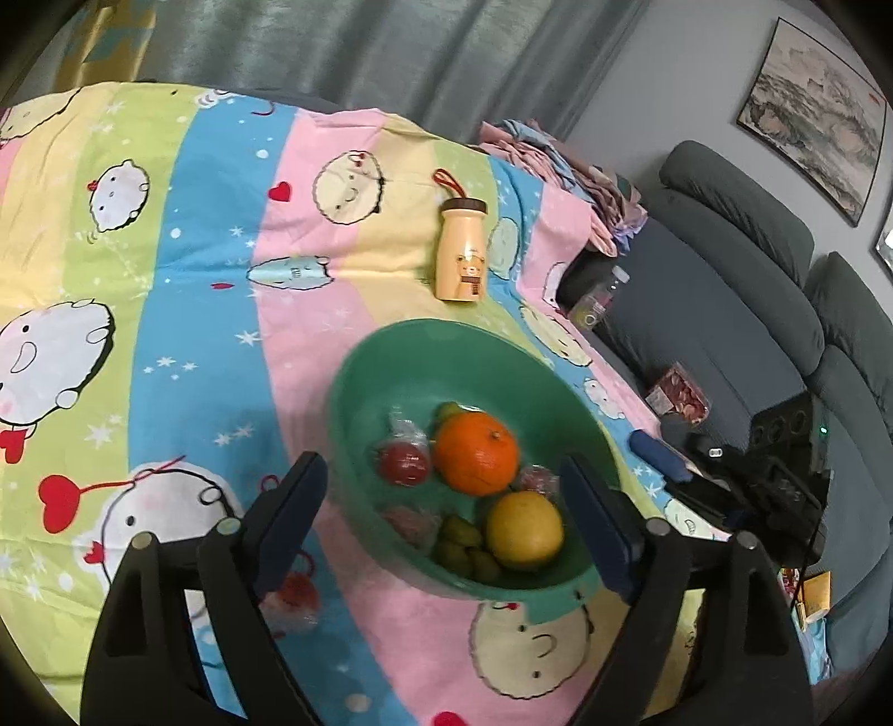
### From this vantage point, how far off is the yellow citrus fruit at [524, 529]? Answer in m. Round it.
Approximately 0.19 m.

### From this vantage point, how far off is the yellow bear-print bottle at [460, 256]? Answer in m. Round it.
Approximately 0.42 m.

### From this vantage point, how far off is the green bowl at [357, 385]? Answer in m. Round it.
Approximately 0.21 m.

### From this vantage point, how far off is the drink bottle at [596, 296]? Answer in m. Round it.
Approximately 0.67 m.

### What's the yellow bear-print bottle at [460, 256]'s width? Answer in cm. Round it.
Approximately 7 cm.

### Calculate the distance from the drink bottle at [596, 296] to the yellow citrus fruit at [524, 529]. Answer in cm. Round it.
Approximately 60 cm.

